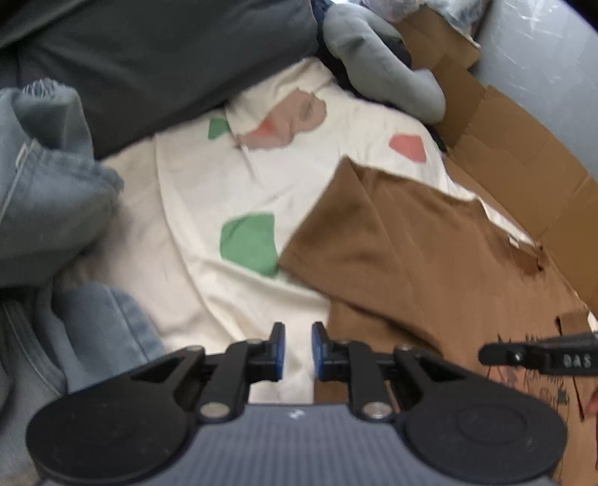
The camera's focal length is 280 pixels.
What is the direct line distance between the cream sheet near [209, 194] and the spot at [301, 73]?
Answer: 286 millimeters
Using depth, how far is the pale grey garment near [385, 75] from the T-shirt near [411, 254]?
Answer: 289 millimeters
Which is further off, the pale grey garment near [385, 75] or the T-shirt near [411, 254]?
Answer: the pale grey garment
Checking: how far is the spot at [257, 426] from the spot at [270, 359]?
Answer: 39 millimeters
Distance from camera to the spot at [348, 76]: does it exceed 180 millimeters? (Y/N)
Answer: Y
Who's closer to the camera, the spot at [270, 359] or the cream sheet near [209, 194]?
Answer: the spot at [270, 359]
